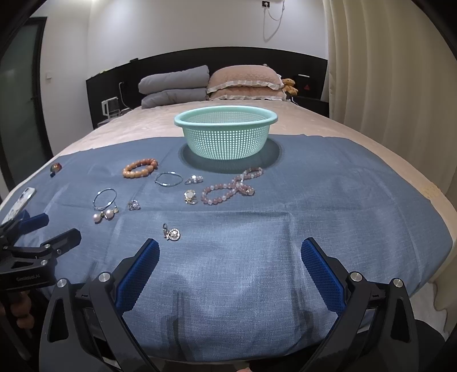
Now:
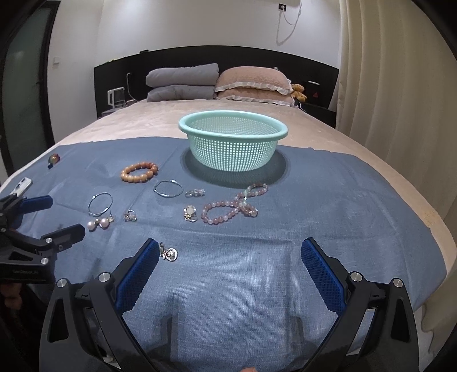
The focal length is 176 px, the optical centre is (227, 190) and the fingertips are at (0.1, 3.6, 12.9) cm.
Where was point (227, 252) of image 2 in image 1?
[228, 227]
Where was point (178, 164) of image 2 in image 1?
[176, 158]
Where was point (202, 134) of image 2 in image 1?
[197, 126]
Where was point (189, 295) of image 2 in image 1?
[194, 270]
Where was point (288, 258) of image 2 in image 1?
[287, 228]
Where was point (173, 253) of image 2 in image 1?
[176, 233]
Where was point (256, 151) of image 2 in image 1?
[249, 137]
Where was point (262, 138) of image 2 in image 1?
[252, 124]
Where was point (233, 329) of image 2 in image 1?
[239, 300]
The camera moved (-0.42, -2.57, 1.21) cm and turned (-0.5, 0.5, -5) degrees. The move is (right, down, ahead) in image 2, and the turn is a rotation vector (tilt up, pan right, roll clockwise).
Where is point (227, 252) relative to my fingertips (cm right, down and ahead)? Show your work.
Same point in image 1: (228, 227)
Lens distortion: small
With the camera's turn undone = (228, 227) rotated by (0.5, -0.5, 5) degrees = (223, 225)
Parallax in y = 225 − 252 = -27 px
Pixels from centre = 225 − 190 = 35 px
Depth = (focal length × move down − pixels from centre × move ahead) / parallax = (176 × (-2.57) − 35 × 1.21) / (-27) = (-452.32 − 42.35) / (-27) = -494.67 / (-27) = 18.3 cm
Right of the camera ≈ 0.0 cm
Down from the camera ≈ 6.7 cm
From the fingertips = (right, down, depth) − fingertips = (0.0, 6.7, 18.3) − (0.1, 3.6, 12.9) = (-0.1, 3.1, 5.4) cm
Between the fingers? no
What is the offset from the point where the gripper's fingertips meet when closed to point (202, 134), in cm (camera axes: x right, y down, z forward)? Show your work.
Same point in image 1: (197, 126)
Lens distortion: too large to triangulate
Depth by eye ≈ 24.6 cm
Right of the camera ≈ -3.6 cm
Down from the camera ≈ -8.1 cm
From the fingertips = (right, down, depth) − fingertips = (-3.6, -8.1, 24.6) − (0.1, 3.6, 12.9) = (-3.7, -11.7, 11.7) cm
Between the fingers? no
